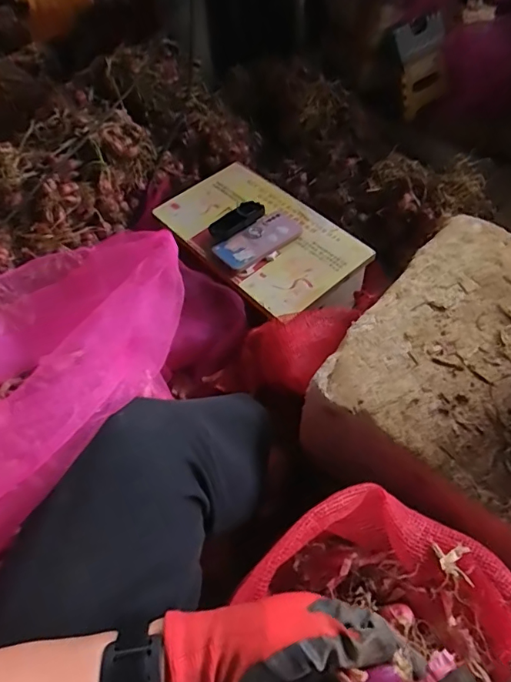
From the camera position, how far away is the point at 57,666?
0.283 metres

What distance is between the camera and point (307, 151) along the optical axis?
1.256 metres

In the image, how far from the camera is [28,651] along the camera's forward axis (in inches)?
11.60

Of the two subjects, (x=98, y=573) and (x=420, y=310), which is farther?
(x=420, y=310)

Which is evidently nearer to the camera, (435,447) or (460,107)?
(435,447)

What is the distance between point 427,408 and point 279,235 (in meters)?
0.463

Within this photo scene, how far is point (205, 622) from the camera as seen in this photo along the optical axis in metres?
0.302

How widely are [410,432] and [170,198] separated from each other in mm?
710

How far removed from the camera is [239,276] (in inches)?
32.93

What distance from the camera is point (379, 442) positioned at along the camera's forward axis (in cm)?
55.0

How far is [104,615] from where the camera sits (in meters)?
0.319

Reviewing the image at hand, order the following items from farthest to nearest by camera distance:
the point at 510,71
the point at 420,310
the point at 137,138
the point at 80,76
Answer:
the point at 510,71 → the point at 80,76 → the point at 137,138 → the point at 420,310

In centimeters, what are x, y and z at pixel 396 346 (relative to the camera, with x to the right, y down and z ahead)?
(17.8, 0.7, 59.2)

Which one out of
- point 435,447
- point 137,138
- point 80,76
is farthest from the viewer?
point 80,76

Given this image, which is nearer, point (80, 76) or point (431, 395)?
point (431, 395)

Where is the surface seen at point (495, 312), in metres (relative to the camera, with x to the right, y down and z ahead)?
(0.313, -0.037, 0.611)

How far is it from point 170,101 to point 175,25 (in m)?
0.195

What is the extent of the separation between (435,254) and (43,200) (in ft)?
2.403

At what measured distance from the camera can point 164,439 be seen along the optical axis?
14.92 inches

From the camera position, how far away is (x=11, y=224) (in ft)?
3.015

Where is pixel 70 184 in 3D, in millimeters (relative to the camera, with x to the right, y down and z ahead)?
(-371, -314, 941)

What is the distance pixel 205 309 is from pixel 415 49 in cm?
114.3

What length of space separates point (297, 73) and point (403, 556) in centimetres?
128.9
